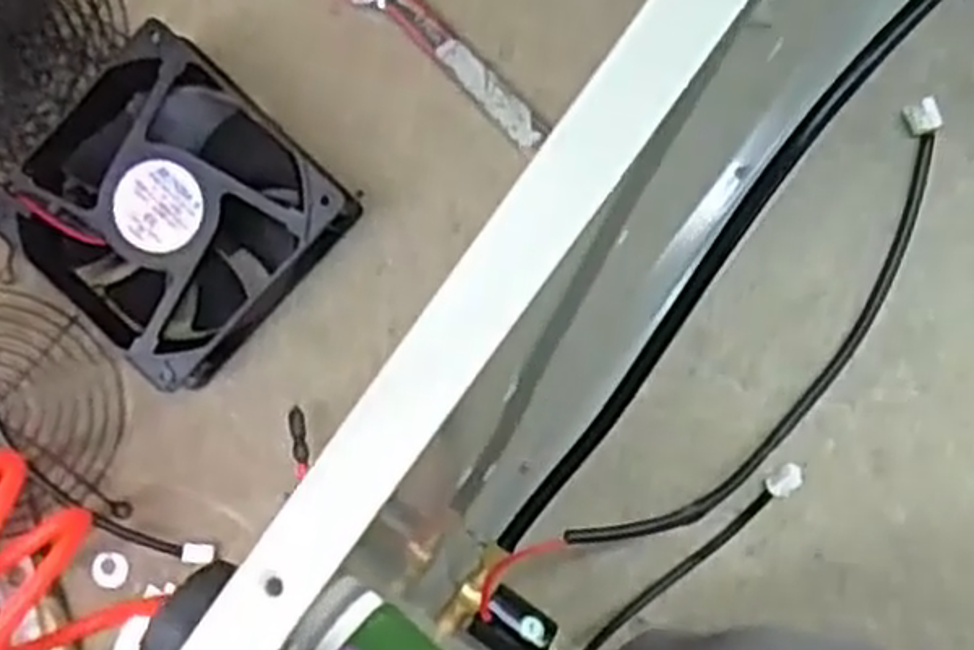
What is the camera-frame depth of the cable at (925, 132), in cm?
48.7
